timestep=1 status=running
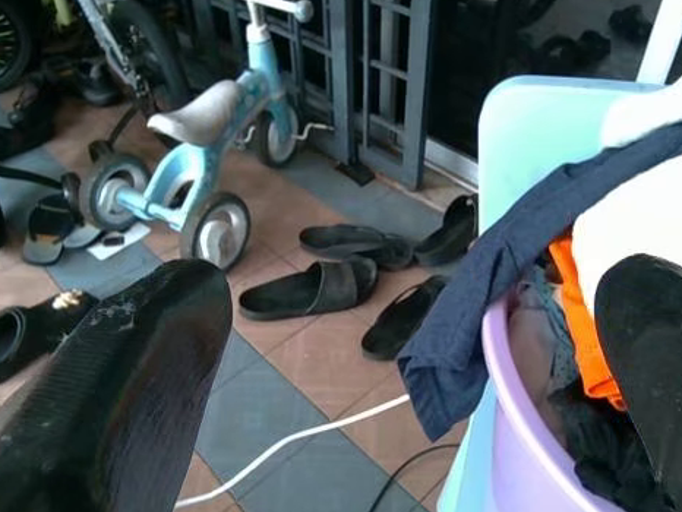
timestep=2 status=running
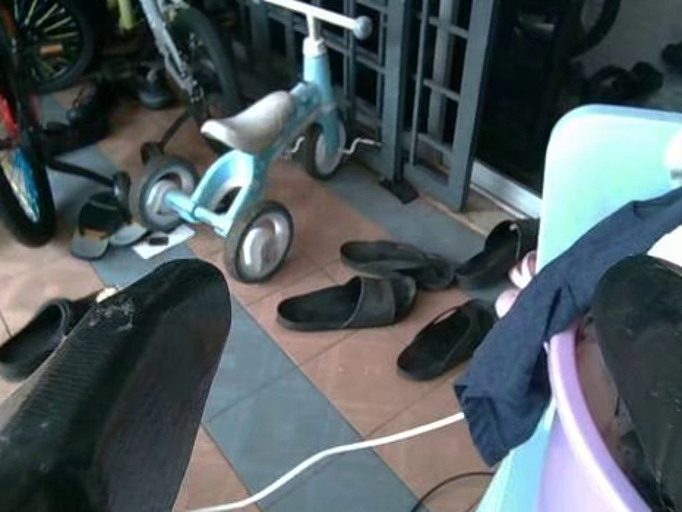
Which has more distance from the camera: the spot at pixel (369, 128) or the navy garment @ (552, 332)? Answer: The spot at pixel (369, 128).
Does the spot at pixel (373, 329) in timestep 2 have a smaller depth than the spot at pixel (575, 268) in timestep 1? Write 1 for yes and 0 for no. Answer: 0
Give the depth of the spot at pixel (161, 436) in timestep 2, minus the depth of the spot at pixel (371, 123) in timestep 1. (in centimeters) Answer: -128.9 cm.
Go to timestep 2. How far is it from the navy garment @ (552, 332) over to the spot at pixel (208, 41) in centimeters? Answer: 121.8 cm.
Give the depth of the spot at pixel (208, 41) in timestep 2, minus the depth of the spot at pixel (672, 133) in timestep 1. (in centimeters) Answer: 102.4 cm.
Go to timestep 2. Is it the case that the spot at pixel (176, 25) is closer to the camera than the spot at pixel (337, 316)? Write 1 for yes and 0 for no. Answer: 0
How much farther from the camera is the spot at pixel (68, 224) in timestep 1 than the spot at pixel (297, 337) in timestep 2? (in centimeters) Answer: 19.1 cm.
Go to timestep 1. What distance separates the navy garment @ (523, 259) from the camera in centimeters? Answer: 32.8 cm.
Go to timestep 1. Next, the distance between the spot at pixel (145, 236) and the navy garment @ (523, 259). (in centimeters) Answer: 111.6 cm.
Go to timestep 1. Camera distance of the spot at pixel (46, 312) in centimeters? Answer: 109.9 cm.
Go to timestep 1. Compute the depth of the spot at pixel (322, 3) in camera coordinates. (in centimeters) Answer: 127.3 cm.
